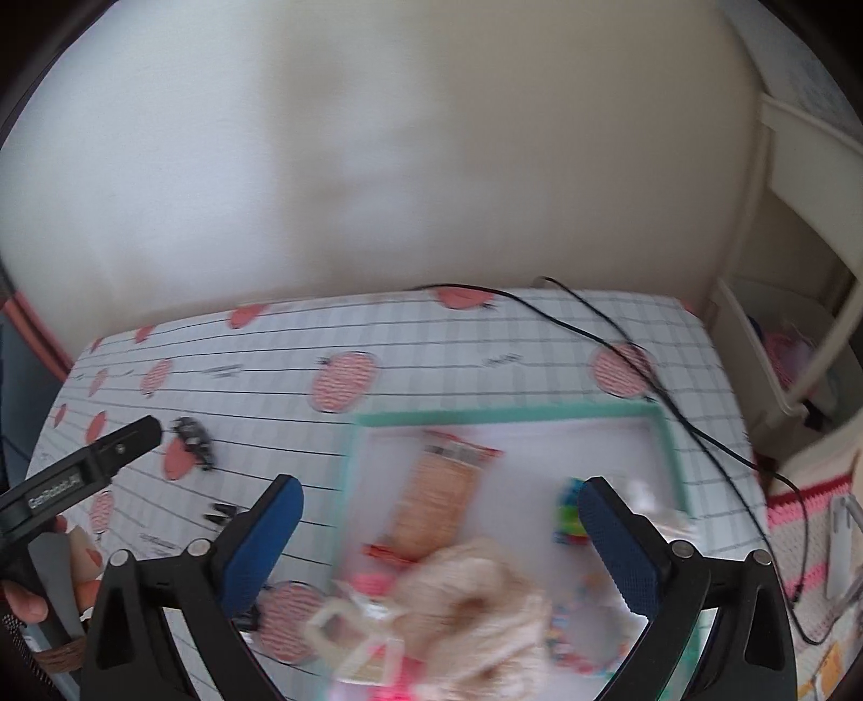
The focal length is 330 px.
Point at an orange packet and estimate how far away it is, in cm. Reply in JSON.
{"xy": [440, 488], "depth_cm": 19.6}
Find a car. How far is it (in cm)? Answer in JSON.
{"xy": [194, 440], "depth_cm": 23.9}
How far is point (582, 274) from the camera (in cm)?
38.2
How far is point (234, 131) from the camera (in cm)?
26.0
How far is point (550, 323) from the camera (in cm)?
30.4
